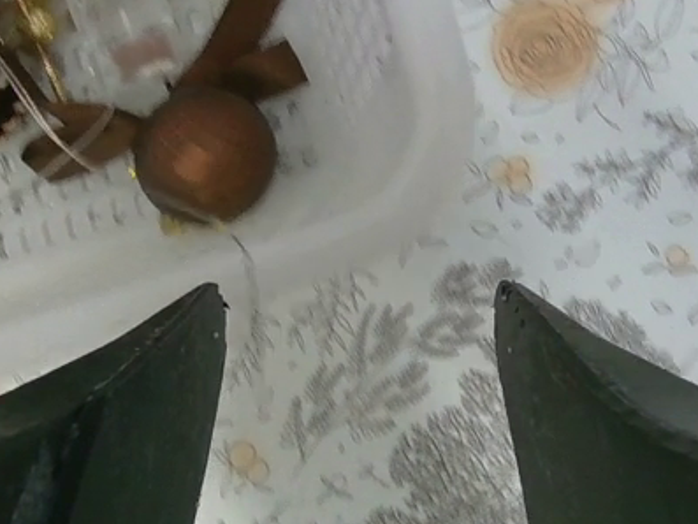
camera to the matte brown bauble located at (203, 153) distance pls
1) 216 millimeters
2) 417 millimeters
1
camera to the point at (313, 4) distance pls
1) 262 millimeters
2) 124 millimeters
1
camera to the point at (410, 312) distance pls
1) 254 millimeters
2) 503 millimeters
1
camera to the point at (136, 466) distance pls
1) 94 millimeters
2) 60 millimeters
1
